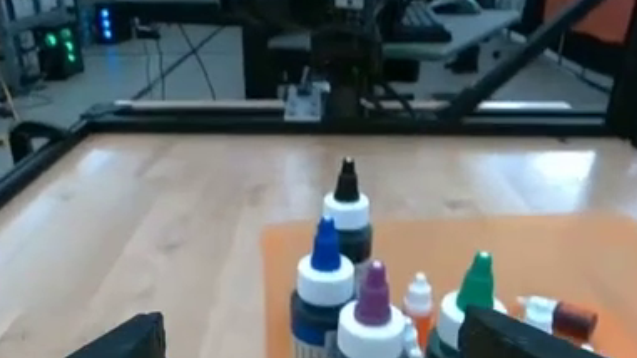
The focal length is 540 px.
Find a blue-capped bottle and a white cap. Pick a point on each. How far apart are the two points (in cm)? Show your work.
Blue-capped bottle: pixel (321, 296), depth ≈ 25.5 cm
White cap: pixel (370, 345), depth ≈ 21.6 cm
Difference across the image ≈ 2.1 cm
Depth difference = 25.5 - 21.6 = 3.9 cm
Straight-line distance = √(difference across the image² + depth difference²) = √(2.1² + 3.9²) = 4.4 cm
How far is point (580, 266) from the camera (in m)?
0.372
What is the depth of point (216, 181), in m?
0.609
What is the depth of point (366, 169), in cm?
62.7
